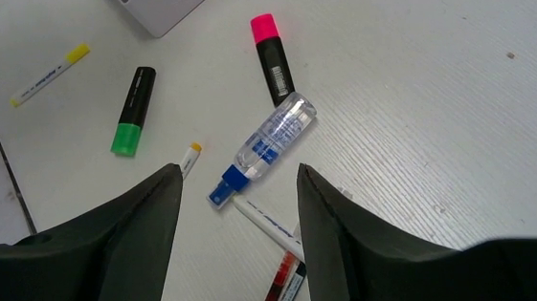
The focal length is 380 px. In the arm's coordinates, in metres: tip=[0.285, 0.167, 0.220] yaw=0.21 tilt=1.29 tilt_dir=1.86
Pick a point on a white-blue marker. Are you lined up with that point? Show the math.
White-blue marker: pixel (271, 226)
Going straight down, the gripper lands at: (307, 235)
Error right in the picture: about -0.030 m
Error up in the picture: about 0.006 m
Picture right, in the arm's axes = (cos(yaw), sin(yaw)) = (cos(0.21), sin(0.21)) = (0.978, 0.208)
Picture up, in the arm's axes = (-sin(yaw), cos(yaw)) = (-0.208, 0.978)
Move = error right * picture right + error up * picture up = -0.030 * (0.978, 0.208) + 0.006 * (-0.208, 0.978) = (-0.031, 0.000) m
New position = tip + move = (0.285, 0.167) + (-0.031, 0.000) = (0.254, 0.167) m
Distance to move = sqrt((-0.031)^2 + 0.000^2) = 0.031 m
Lined up (within 0.02 m)? 0.031 >= 0.02, so no
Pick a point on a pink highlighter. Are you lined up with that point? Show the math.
Pink highlighter: pixel (271, 58)
Going straight down, the gripper lands at: (307, 235)
Error right in the picture: about -0.027 m
Error up in the picture: about 0.175 m
Picture right, in the arm's axes = (cos(yaw), sin(yaw)) = (cos(0.21), sin(0.21)) = (0.978, 0.208)
Picture up, in the arm's axes = (-sin(yaw), cos(yaw)) = (-0.208, 0.978)
Move = error right * picture right + error up * picture up = -0.027 * (0.978, 0.208) + 0.175 * (-0.208, 0.978) = (-0.063, 0.166) m
New position = tip + move = (0.285, 0.167) + (-0.063, 0.166) = (0.222, 0.333) m
Distance to move = sqrt((-0.063)^2 + 0.166^2) = 0.178 m
Lined up (within 0.02 m)? 0.178 >= 0.02, so no
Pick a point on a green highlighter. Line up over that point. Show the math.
Green highlighter: pixel (133, 110)
Going straight down, the gripper lands at: (307, 235)
Error right in the picture: about -0.183 m
Error up in the picture: about 0.135 m
Picture right, in the arm's axes = (cos(yaw), sin(yaw)) = (cos(0.21), sin(0.21)) = (0.978, 0.208)
Picture up, in the arm's axes = (-sin(yaw), cos(yaw)) = (-0.208, 0.978)
Move = error right * picture right + error up * picture up = -0.183 * (0.978, 0.208) + 0.135 * (-0.208, 0.978) = (-0.207, 0.094) m
New position = tip + move = (0.285, 0.167) + (-0.207, 0.094) = (0.078, 0.261) m
Distance to move = sqrt((-0.207)^2 + 0.094^2) = 0.227 m
Lined up already (within 0.02 m)? 0.227 >= 0.02, so no
